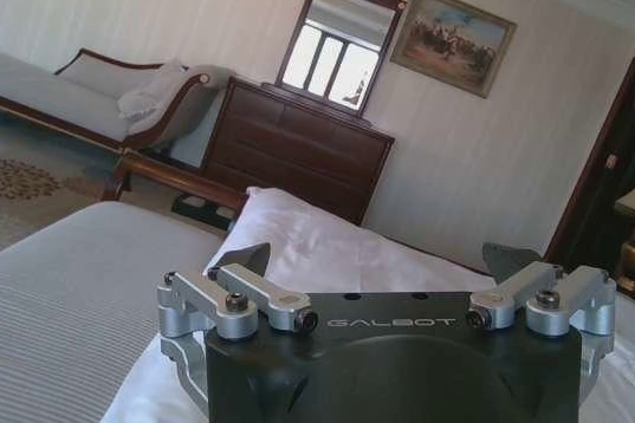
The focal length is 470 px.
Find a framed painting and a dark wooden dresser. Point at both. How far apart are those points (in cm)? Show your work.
Framed painting: at (453, 41), depth: about 353.9 cm
Dark wooden dresser: at (272, 140), depth: about 311.2 cm
Difference in the image plane: about 150.0 cm
Depth difference = 353.9 - 311.2 = 42.7 cm
Total distance = sqrt(difference in the image plane^2 + depth difference^2) = sqrt(150.0^2 + 42.7^2) = 156.0 cm
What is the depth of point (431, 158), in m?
3.648
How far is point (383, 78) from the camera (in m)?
3.563
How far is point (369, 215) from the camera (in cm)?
368.2
